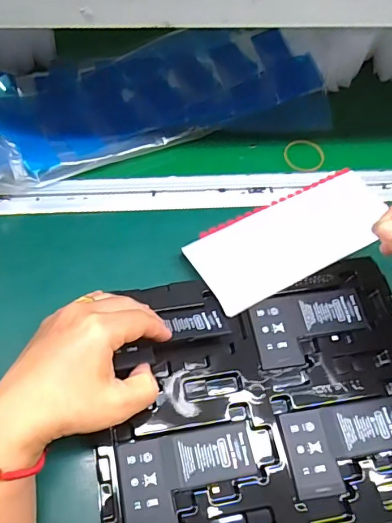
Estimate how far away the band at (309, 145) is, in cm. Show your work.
Endpoints: (282, 156), (325, 156)
Real size ≈ 4.8 cm
Apparent size = 325 - 282 = 43 px
Focal length ≈ 450 px
Depth = focal length · real size / apparent size = 450 · 4.8 / 43 = 50.2 cm
